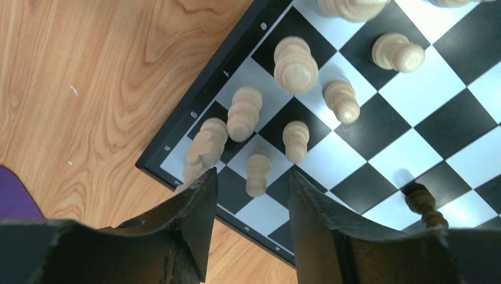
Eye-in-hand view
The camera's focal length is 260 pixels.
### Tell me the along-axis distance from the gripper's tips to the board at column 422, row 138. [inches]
0.6 inches.

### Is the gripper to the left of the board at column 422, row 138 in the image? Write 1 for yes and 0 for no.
1

